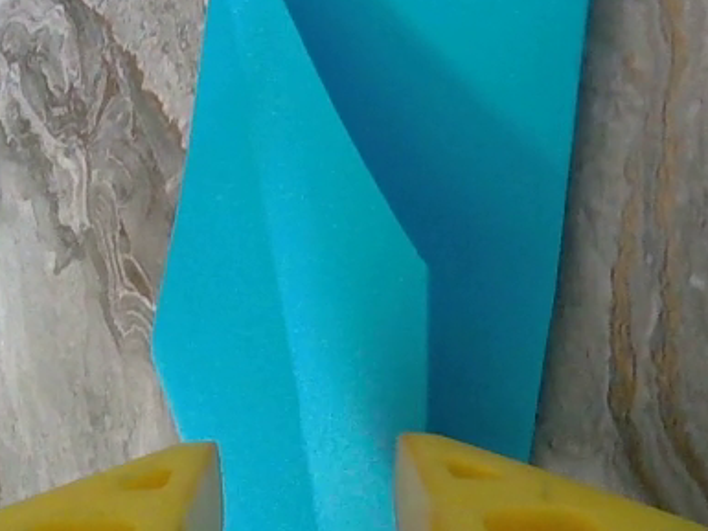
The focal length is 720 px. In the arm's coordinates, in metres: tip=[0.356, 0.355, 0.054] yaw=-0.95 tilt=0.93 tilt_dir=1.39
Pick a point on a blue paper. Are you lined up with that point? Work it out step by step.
Blue paper: pixel (363, 269)
Going straight down, the gripper lands at: (450, 440)
Gap right in the image ≈ -0.010 m
Gap up in the image ≈ 0.028 m
Image right, in the arm's axes = (cos(yaw), sin(yaw)) = (cos(-0.95), sin(-0.95)) = (0.582, -0.813)
Image up, in the arm's axes = (-sin(yaw), cos(yaw)) = (0.813, 0.582)
Move = gap right × image right + gap up × image up = -0.010 × (0.582, -0.813) + 0.028 × (0.813, 0.582) = (0.017, 0.024) m
Goal = tip + move = (0.356, 0.355) + (0.017, 0.024) = (0.373, 0.379) m
Length of the move = √(0.017² + 0.024²) = 0.029 m
Lined up (within 0.02 m)? 0.029 ≥ 0.02, so no
